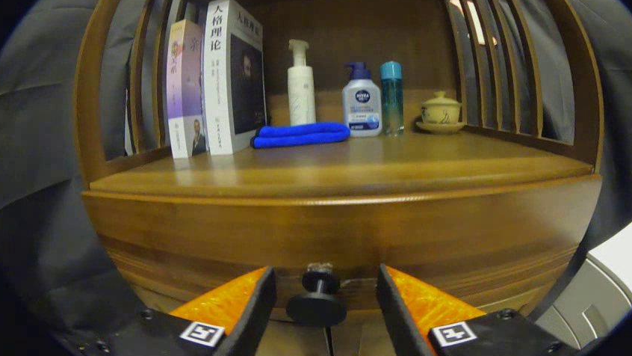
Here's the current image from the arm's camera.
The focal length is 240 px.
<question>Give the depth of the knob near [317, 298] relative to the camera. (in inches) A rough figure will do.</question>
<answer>5 in.</answer>
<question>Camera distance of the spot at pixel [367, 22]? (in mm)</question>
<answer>It's 402 mm away.</answer>
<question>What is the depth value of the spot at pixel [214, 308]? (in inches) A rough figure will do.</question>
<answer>Its depth is about 4 in.</answer>
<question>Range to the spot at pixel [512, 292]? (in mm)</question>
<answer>Its depth is about 145 mm.</answer>
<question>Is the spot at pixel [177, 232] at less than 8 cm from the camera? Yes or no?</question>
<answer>No</answer>
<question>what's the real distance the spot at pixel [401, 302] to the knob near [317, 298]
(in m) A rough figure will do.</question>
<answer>Best guess: 0.04 m.</answer>
